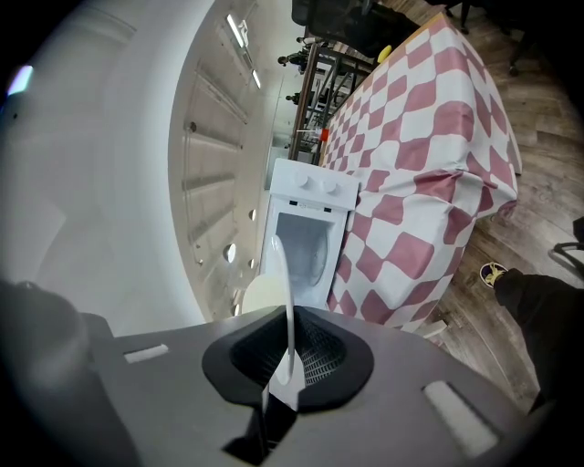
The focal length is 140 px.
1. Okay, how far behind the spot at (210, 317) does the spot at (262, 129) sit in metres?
~1.85 meters
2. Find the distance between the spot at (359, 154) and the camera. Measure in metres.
~0.40 meters
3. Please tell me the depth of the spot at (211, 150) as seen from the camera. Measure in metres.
~3.02 meters
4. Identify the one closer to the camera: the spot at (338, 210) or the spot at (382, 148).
the spot at (382, 148)
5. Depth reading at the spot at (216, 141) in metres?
~3.06 meters
